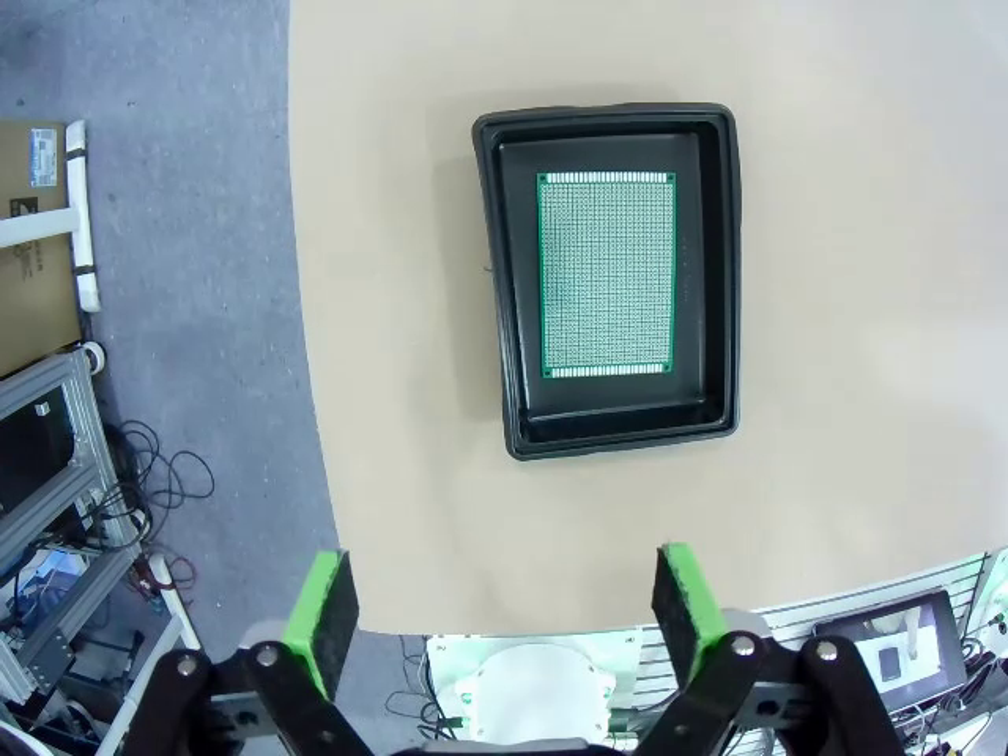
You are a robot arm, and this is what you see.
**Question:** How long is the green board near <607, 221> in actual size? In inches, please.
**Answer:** 5 in

